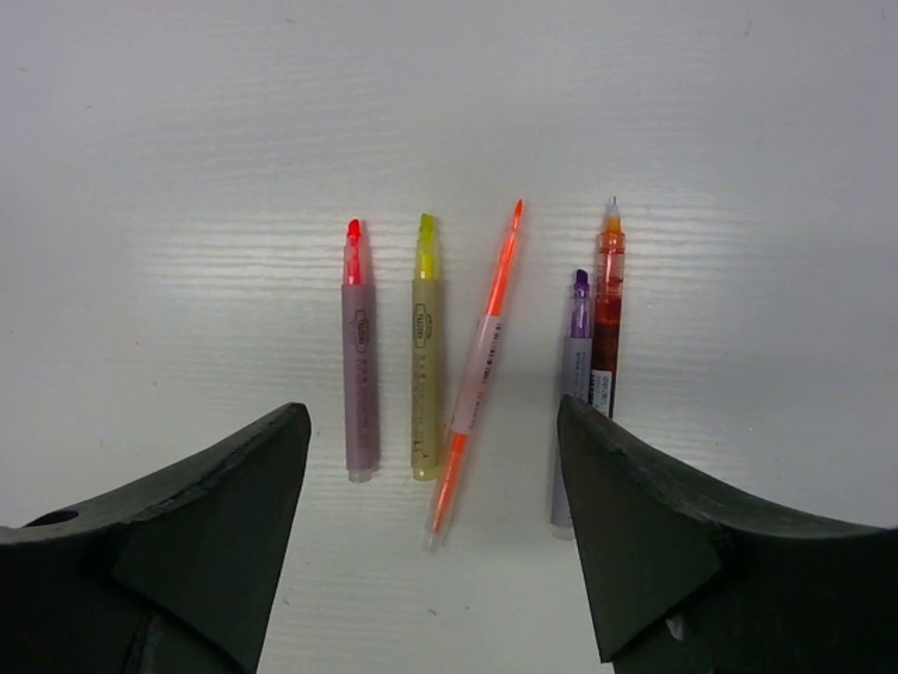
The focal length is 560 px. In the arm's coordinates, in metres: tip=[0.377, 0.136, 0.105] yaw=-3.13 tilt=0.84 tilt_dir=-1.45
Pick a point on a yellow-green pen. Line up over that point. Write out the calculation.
Yellow-green pen: at (425, 284)
Spot straight below the gripper: (461, 381)
Error right in the picture ≈ -0.014 m
Error up in the picture ≈ 0.038 m
Picture right, in the arm's axes = (cos(yaw), sin(yaw)) = (cos(-3.13), sin(-3.13)) = (-1.000, -0.012)
Picture up, in the arm's axes = (-sin(yaw), cos(yaw)) = (0.012, -1.000)
Move = error right × picture right + error up × picture up = -0.014 × (-1.000, -0.012) + 0.038 × (0.012, -1.000) = (0.014, -0.038) m
New position = tip + move = (0.377, 0.136) + (0.014, -0.038) = (0.391, 0.098) m
Distance to move = √(0.014² + (-0.038)²) = 0.040 m
Already lined up (within 0.02 m)? 0.040 ≥ 0.02, so no
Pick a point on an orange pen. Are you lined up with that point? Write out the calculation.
Orange pen: at (479, 368)
Spot straight below the gripper: (461, 381)
Error right in the picture ≈ 0.007 m
Error up in the picture ≈ 0.005 m
Picture right, in the arm's axes = (cos(yaw), sin(yaw)) = (cos(-3.13), sin(-3.13)) = (-1.000, -0.012)
Picture up, in the arm's axes = (-sin(yaw), cos(yaw)) = (0.012, -1.000)
Move = error right × picture right + error up × picture up = 0.007 × (-1.000, -0.012) + 0.005 × (0.012, -1.000) = (-0.007, -0.005) m
New position = tip + move = (0.377, 0.136) + (-0.007, -0.005) = (0.370, 0.131) m
Distance to move = √((-0.007)² + (-0.005)²) = 0.009 m
Lined up (within 0.02 m)? 0.009 < 0.02, so yes
